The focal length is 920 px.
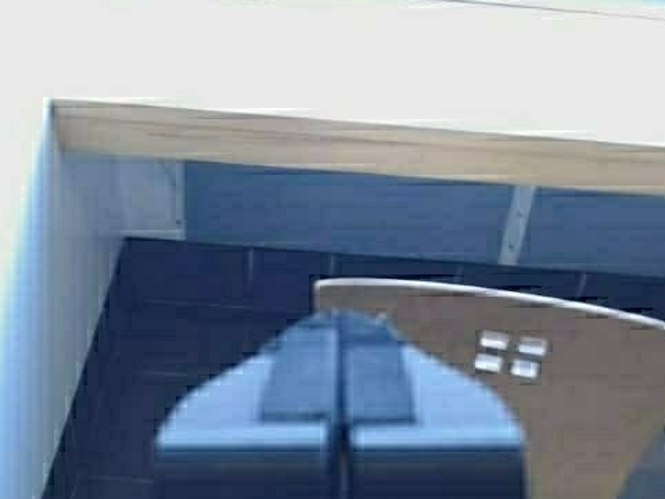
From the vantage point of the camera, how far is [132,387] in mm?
1735

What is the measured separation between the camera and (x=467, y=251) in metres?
1.84

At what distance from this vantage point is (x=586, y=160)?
1.20m

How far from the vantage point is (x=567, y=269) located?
1874mm

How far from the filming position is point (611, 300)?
1.91m

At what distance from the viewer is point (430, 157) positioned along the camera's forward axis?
119.3cm

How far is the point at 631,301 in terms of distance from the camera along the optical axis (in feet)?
6.29

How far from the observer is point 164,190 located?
1.74m

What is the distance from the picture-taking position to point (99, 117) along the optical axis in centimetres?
121.2

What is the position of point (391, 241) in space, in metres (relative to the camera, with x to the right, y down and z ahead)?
(0.118, -0.015, 1.831)
